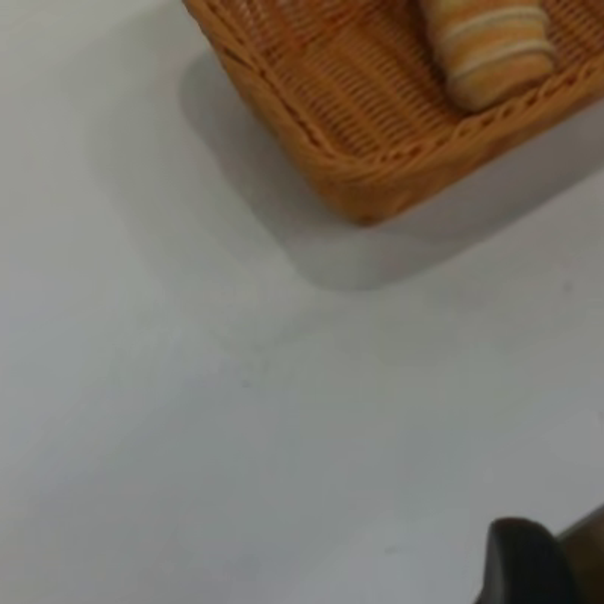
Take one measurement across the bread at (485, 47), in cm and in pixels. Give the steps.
Real size ≈ 6.1 cm
Edges: (437, 58), (547, 34)
Size in pixels = √((547 - 437)² + (58 - 34)²) = 113 px
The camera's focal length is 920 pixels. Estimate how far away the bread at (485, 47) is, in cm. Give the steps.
Depth = focal length · real size / size in pixels = 920 · 6.1 / 113 = 49.7 cm
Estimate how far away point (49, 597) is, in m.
0.44
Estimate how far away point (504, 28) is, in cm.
51.0
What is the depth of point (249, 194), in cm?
53.8
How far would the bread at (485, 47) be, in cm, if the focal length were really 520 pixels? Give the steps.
Depth = focal length · real size / size in pixels = 520 · 6.1 / 113 = 28.1 cm
